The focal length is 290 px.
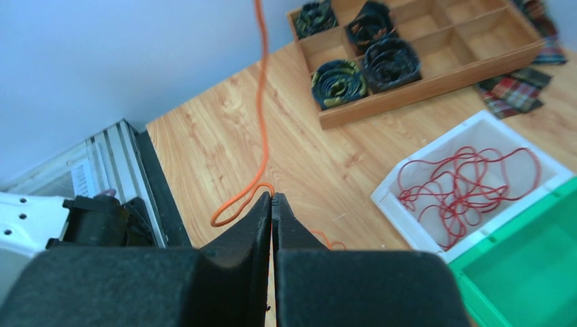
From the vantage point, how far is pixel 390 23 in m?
0.486

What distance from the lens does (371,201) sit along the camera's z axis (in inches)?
16.93

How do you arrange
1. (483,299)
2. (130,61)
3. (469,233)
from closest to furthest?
(483,299), (469,233), (130,61)

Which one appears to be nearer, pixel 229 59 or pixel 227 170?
pixel 227 170

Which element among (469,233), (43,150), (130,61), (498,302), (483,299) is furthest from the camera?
(43,150)

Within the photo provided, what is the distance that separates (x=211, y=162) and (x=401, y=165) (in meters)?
0.321

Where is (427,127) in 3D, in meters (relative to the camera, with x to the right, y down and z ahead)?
(0.231, -0.057, 0.474)

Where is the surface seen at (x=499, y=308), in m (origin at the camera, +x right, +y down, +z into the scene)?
(0.247, 0.170, 0.335)

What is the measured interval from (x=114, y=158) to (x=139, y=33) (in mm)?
243

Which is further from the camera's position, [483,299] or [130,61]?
[130,61]

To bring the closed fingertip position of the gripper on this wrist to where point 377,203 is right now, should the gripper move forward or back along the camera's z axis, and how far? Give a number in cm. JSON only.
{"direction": "forward", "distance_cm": 24.6}

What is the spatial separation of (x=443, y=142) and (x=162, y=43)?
0.517 m

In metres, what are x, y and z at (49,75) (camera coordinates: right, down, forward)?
(-0.409, -0.148, 0.501)

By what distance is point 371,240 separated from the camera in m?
0.403

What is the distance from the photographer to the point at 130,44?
1.740ft

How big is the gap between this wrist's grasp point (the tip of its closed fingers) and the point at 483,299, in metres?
0.293

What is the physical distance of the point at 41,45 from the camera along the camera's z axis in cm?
46.6

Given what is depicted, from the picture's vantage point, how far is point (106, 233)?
35.2 centimetres

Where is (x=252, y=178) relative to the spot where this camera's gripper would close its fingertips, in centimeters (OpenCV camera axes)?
(-4.9, 0.8, 34.3)

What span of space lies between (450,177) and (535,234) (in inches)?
4.58

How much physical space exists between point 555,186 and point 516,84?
0.740ft

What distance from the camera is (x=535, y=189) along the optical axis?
12.53 inches

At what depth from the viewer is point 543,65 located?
19.12 inches

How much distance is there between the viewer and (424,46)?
0.503 m

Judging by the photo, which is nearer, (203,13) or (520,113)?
(520,113)

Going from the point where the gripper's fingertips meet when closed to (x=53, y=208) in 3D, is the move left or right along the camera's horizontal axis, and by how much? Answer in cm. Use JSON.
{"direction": "left", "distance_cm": 25.6}

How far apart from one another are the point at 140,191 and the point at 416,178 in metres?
0.458
